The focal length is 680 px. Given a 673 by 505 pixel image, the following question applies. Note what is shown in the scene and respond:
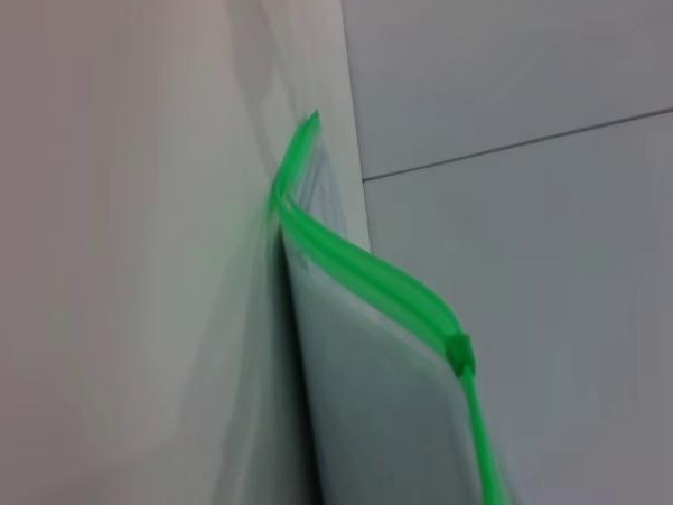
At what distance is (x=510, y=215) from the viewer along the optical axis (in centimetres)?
51.7

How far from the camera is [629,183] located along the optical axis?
501mm

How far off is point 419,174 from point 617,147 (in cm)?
14.8

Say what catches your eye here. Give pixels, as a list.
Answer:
- small slider (459, 352)
- zipper (364, 273)

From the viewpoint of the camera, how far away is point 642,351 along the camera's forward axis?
471 mm

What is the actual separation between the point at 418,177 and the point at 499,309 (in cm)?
12.6

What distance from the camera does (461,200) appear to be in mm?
532

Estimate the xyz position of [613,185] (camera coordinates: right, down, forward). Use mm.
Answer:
(203, -49, 503)

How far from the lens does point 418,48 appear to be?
1.885ft

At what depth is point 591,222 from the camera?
1.638 ft

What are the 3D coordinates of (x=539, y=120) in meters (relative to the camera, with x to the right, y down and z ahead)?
(0.158, -0.103, 0.533)

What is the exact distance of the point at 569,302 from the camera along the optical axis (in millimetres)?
488

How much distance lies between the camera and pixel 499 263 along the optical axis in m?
0.509

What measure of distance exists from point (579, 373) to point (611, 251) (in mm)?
91

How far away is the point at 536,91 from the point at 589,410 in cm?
24.6
